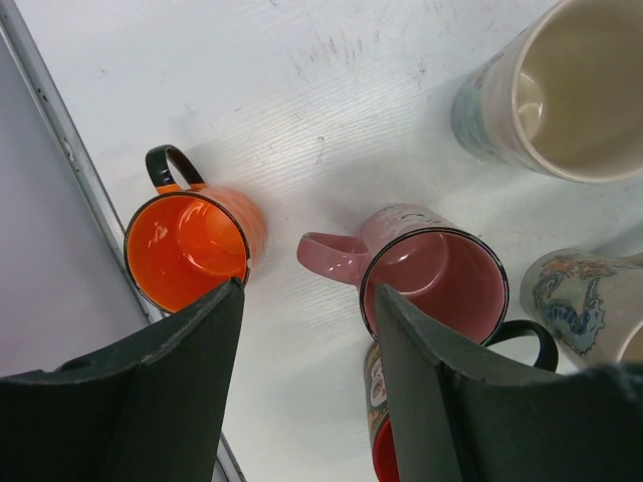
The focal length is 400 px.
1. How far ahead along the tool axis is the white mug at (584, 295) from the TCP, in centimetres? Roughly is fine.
6 cm
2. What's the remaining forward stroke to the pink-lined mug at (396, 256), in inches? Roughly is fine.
5 in
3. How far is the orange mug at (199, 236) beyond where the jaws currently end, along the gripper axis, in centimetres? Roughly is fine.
14 cm
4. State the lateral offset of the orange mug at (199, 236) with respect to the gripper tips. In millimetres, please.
Left by 102 mm
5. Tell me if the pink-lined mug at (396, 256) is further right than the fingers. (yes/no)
Yes
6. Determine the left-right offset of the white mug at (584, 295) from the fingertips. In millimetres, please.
Right by 180 mm
